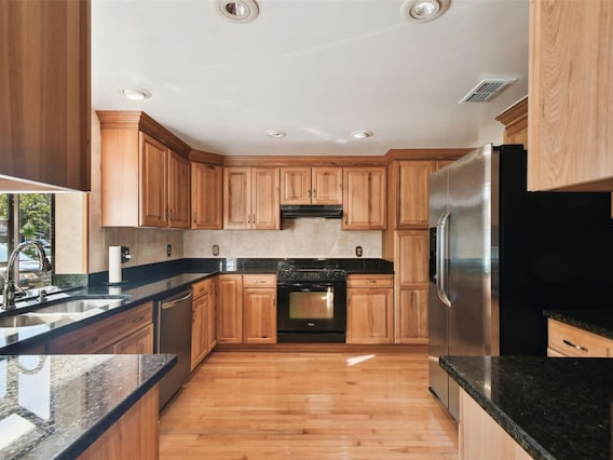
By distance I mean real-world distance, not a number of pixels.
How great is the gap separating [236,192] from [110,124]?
1.62 meters

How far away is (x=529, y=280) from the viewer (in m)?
1.93

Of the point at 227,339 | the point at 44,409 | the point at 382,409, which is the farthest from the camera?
the point at 227,339

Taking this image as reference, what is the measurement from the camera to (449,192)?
2.41m

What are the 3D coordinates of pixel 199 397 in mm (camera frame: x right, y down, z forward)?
(-896, 1401, 2714)

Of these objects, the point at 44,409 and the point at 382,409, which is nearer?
the point at 44,409

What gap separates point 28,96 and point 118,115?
2.35 metres

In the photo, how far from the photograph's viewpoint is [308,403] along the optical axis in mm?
2621

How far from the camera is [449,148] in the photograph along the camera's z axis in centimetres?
371

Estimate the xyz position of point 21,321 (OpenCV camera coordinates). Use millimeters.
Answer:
(-1592, 509, 1825)

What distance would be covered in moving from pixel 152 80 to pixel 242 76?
23.3 inches

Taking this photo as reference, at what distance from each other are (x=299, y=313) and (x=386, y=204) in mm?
1715

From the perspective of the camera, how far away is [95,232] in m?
2.62

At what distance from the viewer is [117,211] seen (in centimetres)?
271

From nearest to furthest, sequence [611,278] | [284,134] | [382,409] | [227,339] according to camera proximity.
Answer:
[611,278], [382,409], [284,134], [227,339]

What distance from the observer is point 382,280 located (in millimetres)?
3829

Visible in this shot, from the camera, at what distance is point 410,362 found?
3.51 meters

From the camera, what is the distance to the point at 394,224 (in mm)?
3796

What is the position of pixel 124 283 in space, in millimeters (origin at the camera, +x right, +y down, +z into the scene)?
(-1537, 453, 2756)

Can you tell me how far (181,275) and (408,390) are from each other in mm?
2482

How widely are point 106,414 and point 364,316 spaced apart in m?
3.36

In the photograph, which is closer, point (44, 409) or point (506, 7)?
point (44, 409)

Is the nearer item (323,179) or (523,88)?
(523,88)
